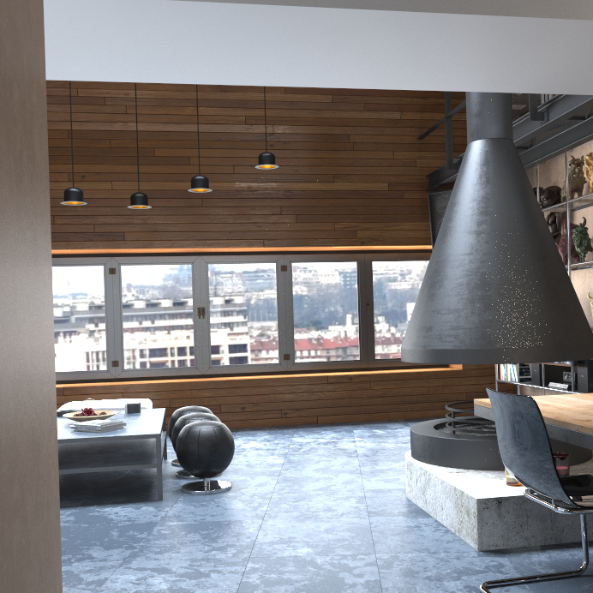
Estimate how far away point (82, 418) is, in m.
5.612
